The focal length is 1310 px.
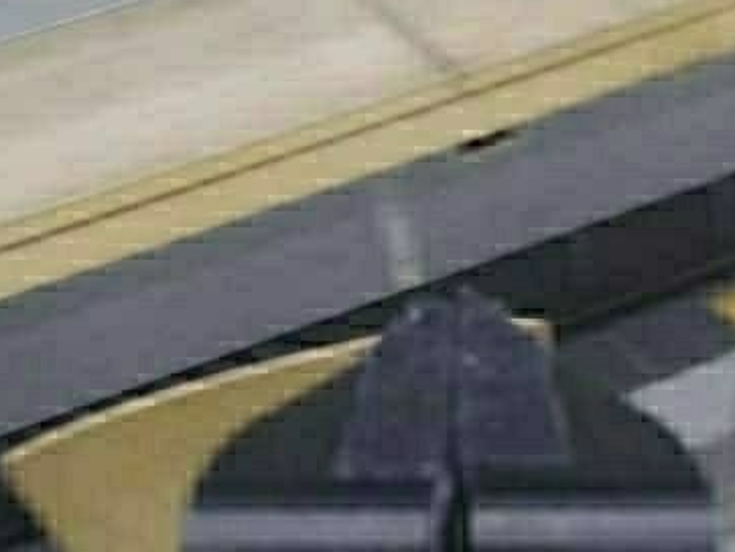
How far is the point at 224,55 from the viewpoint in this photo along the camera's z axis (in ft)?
5.20

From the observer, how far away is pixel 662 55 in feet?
4.94

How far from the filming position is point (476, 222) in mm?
1981

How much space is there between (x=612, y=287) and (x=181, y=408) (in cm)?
136.1

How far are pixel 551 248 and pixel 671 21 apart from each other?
645 millimetres

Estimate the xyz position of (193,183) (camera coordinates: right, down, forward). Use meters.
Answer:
(-0.178, -0.096, 1.384)

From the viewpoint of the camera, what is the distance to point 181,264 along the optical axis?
1.89 meters

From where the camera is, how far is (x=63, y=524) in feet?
3.15

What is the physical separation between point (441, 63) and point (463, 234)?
1.817ft

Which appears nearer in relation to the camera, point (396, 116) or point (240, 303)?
point (396, 116)

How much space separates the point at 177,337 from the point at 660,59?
0.83 m

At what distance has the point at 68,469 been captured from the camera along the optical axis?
0.93 metres

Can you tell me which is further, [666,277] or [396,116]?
[666,277]

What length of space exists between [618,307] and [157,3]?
2.966 feet

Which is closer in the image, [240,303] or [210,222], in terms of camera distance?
[210,222]

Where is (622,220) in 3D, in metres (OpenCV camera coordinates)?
(0.413, -0.091, 2.106)

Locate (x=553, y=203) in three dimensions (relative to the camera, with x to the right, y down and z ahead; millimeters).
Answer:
(288, -112, 2022)

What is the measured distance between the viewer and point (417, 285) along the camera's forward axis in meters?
2.00

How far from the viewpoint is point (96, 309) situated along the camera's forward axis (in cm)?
188.7

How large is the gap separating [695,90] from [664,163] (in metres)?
0.13

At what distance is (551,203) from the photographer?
2023mm
